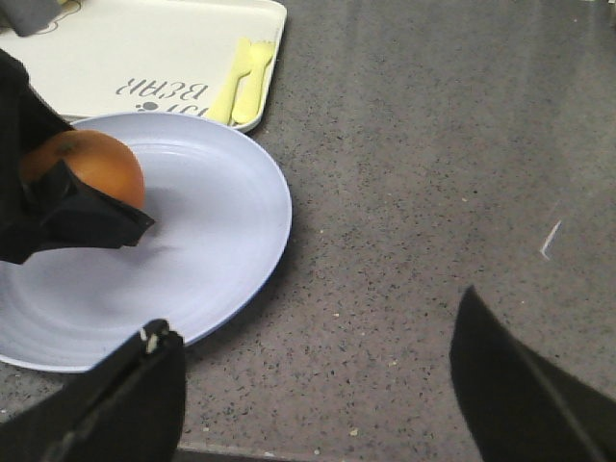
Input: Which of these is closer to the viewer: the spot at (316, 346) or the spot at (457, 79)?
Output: The spot at (316, 346).
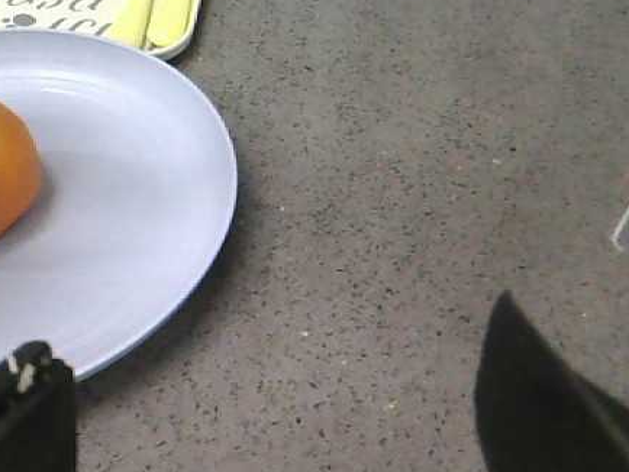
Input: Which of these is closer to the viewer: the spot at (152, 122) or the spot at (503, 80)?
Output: The spot at (152, 122).
